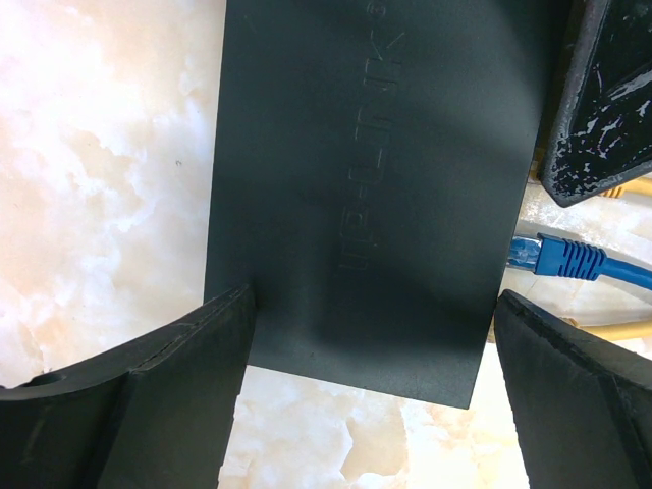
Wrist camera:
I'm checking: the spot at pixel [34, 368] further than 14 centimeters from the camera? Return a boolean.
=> true
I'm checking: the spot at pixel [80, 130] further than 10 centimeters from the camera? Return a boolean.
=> true
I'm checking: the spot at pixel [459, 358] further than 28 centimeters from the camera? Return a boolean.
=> false
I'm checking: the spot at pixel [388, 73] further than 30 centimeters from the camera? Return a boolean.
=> false
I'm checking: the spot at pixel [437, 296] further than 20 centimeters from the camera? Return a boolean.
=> false
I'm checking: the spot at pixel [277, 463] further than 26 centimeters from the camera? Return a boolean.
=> false
